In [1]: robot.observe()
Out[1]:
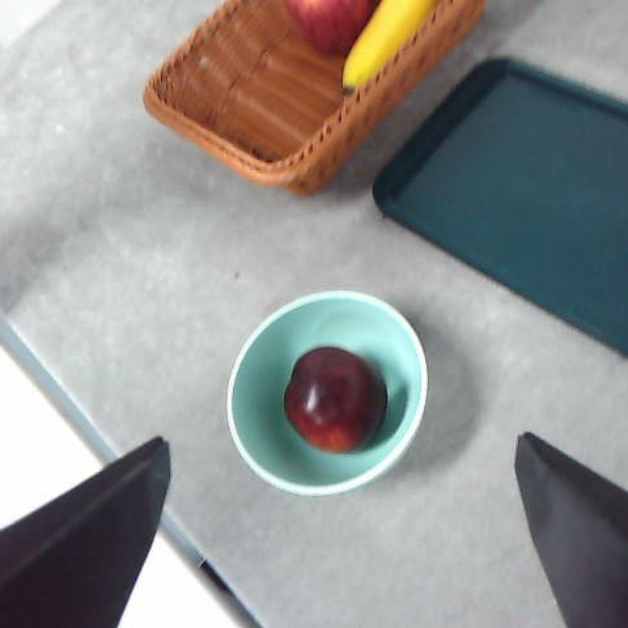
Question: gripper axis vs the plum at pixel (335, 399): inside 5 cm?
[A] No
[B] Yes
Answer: A

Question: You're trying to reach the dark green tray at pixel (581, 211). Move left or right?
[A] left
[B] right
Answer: B

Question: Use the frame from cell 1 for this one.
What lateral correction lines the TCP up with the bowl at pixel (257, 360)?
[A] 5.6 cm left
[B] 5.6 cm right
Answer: A

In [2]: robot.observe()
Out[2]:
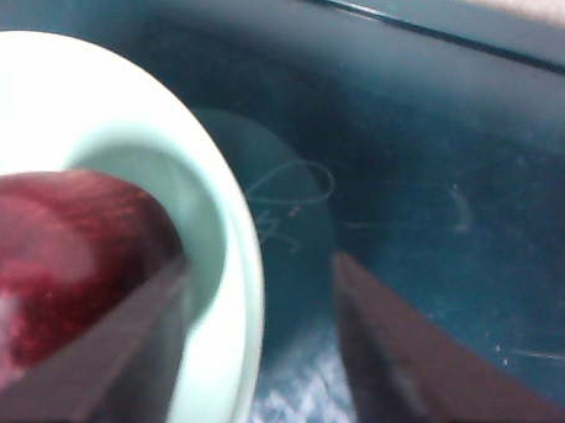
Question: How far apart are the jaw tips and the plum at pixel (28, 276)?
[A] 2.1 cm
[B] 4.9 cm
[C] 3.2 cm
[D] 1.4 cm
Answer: B

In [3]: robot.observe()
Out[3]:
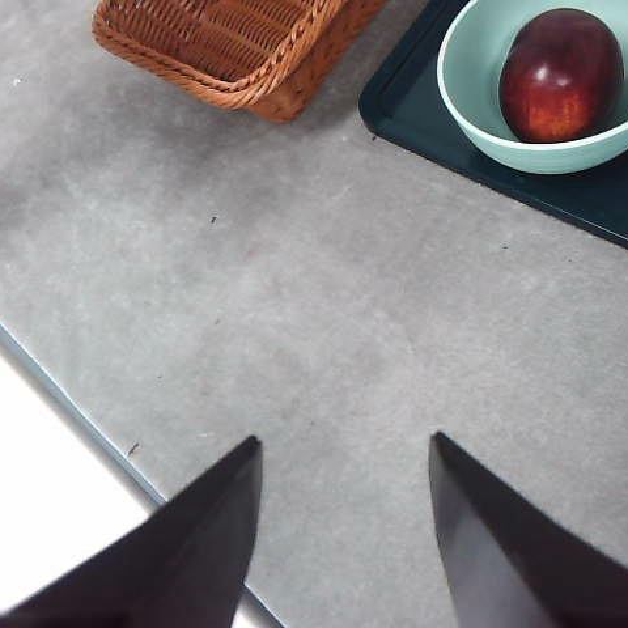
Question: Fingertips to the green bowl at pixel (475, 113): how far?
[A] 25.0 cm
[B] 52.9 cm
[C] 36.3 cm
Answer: A

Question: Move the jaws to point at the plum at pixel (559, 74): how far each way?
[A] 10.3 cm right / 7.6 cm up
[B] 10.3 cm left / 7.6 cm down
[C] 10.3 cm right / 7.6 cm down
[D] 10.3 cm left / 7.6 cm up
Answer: A

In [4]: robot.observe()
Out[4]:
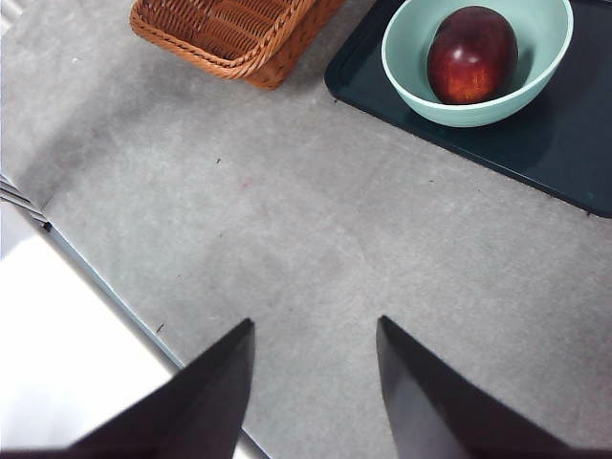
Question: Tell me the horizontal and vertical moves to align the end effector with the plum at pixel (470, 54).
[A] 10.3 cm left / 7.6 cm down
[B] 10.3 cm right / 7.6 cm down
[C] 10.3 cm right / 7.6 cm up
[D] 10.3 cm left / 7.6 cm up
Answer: C

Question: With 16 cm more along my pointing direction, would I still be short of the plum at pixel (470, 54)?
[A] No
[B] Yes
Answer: B

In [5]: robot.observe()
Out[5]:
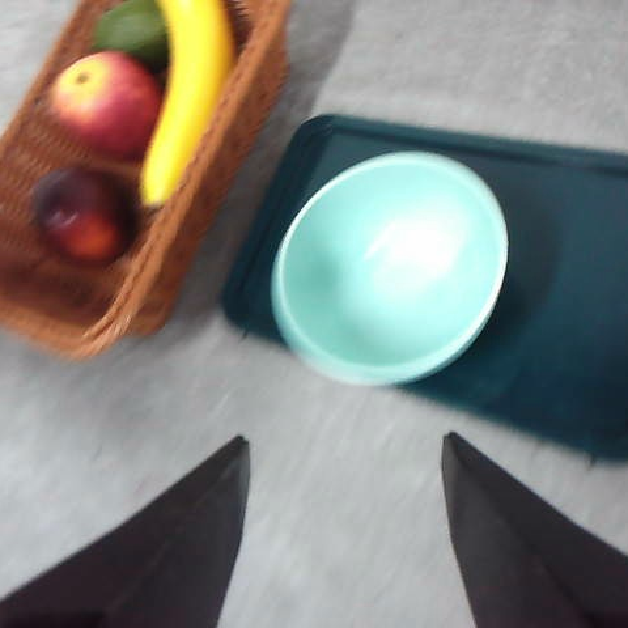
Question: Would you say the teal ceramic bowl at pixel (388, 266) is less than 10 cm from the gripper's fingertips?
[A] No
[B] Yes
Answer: A

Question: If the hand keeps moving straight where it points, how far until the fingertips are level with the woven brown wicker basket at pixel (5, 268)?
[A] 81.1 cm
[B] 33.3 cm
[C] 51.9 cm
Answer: B

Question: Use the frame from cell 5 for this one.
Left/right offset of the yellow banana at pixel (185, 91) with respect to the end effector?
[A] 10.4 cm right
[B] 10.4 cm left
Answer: B

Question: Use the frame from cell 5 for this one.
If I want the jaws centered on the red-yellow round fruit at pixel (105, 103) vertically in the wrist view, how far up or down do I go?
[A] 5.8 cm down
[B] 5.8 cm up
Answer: B

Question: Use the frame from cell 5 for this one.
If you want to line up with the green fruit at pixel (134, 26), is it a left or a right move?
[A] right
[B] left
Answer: B

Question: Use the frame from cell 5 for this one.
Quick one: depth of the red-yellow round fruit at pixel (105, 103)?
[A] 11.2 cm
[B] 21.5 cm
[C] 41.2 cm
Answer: C

